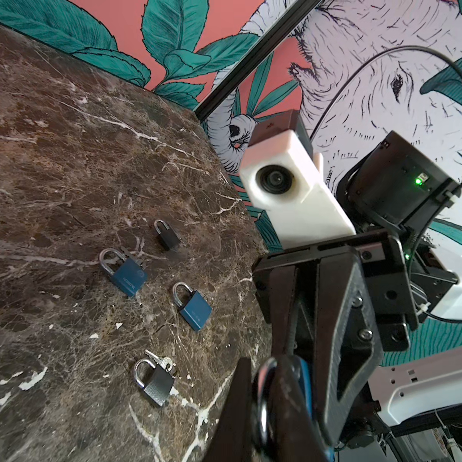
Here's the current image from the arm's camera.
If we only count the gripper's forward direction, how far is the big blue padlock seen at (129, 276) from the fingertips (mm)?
208 mm in the pointing direction.
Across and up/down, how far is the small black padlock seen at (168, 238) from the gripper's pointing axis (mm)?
Move the gripper 148 mm to the left and 123 mm down.
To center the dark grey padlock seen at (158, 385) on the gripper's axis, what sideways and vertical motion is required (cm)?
The in-plane displacement from the gripper axis to the dark grey padlock seen at (158, 385) amounts to 11.5 cm to the left and 19.9 cm down.
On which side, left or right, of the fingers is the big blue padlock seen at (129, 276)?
Easy: left.
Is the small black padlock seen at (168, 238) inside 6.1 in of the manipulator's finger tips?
No
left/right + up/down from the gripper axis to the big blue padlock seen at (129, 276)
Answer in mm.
The alignment correction needed for the big blue padlock seen at (129, 276) in the gripper frame is 165 mm to the left and 118 mm down.
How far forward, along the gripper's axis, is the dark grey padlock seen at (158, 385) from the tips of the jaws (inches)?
4.9 in.
